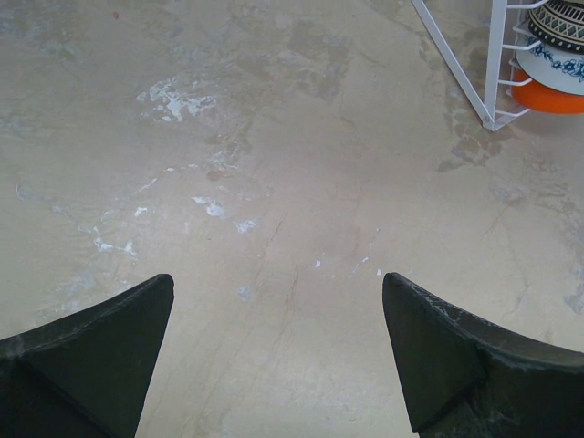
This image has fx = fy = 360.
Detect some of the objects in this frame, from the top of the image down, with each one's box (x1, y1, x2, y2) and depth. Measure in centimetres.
1. white wire dish rack: [412, 0, 548, 131]; 40.7 cm
2. white blue floral plate: [516, 36, 584, 96]; 34.1 cm
3. orange plate: [512, 69, 584, 114]; 37.7 cm

